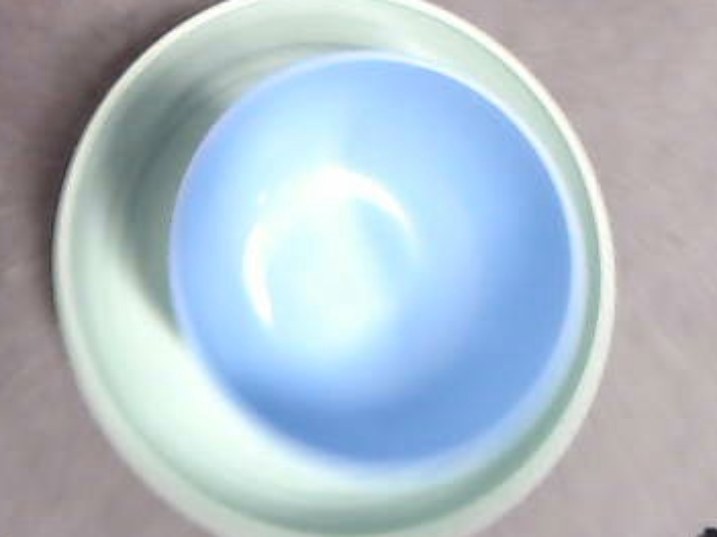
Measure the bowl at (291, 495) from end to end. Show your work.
Actual size: about 20.3 cm
Edges: (129, 68), (539, 478)
Size in pixels = sqrt((539 - 129)^2 + (478 - 68)^2) = 580 px
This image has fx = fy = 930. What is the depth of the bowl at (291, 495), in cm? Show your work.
Distance = focal length * actual size / size in pixels = 930 * 20.3 / 580 = 32.5 cm
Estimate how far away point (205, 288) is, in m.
0.298
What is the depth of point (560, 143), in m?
0.354
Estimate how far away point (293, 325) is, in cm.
33.4
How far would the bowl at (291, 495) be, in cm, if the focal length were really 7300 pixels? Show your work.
Distance = focal length * actual size / size in pixels = 7300 * 20.3 / 580 = 255.5 cm
